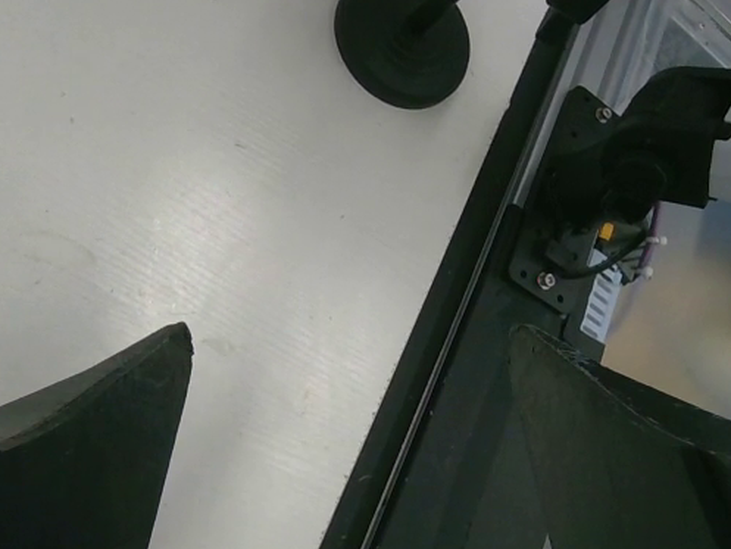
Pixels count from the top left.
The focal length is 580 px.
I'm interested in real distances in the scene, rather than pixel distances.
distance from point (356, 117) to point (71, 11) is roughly 19.5 cm
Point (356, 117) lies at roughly 42.1 cm from the camera.
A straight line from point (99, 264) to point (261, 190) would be 11.1 cm long.
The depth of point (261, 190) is 38.3 cm.
